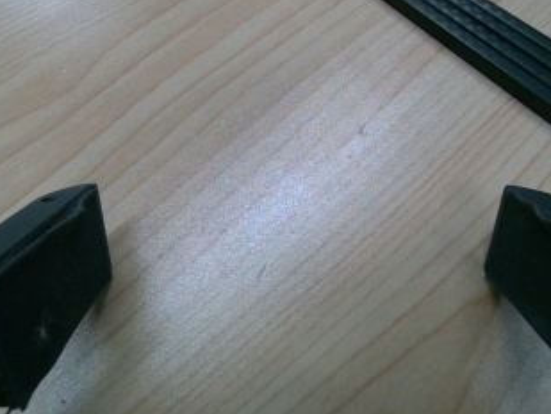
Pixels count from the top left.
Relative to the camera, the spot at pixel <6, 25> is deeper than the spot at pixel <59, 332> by 2.2 inches.
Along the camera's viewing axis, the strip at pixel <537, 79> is 4.5 inches out.
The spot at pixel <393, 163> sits 4.2 inches from the camera.
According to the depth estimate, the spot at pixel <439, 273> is 3.8 inches from the camera.
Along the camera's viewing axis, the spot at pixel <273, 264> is 3.8 inches out.
